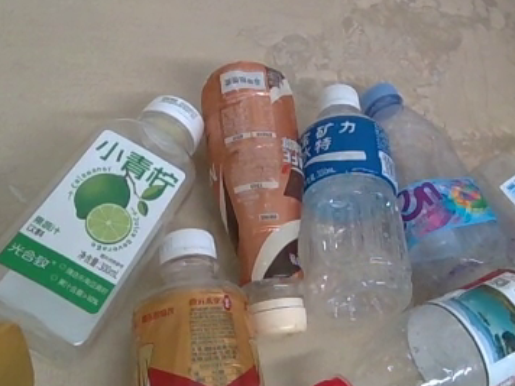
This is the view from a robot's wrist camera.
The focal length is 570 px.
Query: How far is the lime-labelled bottle @ (100, 219) displaced sideways from the gripper fingers?
Result: left: 9.7 cm
Query: how much further does the gripper need to advance to be level with the lime-labelled bottle @ (100, 219)
Result: 16.6 cm
